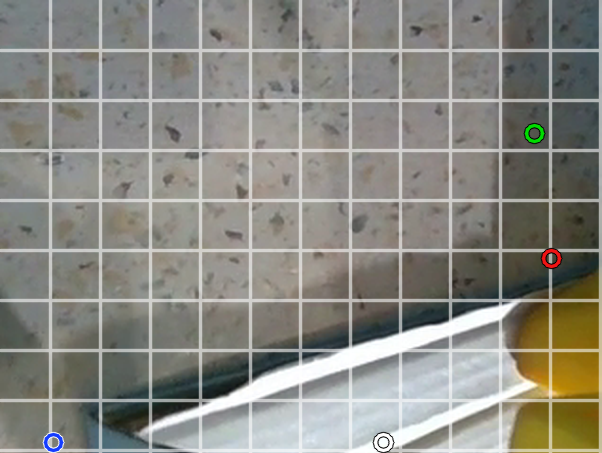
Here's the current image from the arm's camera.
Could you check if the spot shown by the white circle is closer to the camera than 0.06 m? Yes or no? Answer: No.
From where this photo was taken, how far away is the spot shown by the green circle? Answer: Roughly 0.141 m.
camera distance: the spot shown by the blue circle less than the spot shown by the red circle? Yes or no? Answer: Yes.
